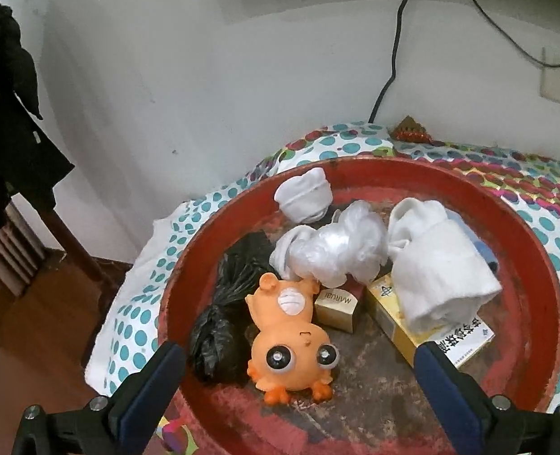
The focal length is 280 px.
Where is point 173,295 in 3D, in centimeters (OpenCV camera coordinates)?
(-8.9, 5.4, 21.3)

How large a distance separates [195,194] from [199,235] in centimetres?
47.3

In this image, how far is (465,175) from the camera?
30.9 cm

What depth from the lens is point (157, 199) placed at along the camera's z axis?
76.8 centimetres

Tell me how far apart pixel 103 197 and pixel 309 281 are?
0.98 m

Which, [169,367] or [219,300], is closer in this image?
[169,367]

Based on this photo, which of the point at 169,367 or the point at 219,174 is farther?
the point at 219,174

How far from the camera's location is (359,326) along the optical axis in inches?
7.59

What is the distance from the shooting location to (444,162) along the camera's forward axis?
33.9 centimetres

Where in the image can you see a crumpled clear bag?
(336, 246)

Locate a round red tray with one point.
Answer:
[539,300]

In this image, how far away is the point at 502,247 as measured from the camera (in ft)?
0.67

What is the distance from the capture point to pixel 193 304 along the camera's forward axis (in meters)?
0.23

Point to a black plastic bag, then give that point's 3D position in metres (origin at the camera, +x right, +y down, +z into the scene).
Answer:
[222,313], at (-0.042, 0.061, 0.190)

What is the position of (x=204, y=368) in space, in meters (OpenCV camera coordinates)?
(-0.054, 0.095, 0.169)

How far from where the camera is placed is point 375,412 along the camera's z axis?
14.0 centimetres

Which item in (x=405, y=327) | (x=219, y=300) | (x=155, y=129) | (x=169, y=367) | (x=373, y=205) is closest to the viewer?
(x=169, y=367)

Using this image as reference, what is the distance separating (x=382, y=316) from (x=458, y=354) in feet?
0.20

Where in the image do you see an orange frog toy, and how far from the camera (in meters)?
(294,341), 0.149 meters

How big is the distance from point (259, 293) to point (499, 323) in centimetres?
18.8

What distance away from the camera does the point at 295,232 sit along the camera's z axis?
0.734 ft

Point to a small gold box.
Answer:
(336, 312)
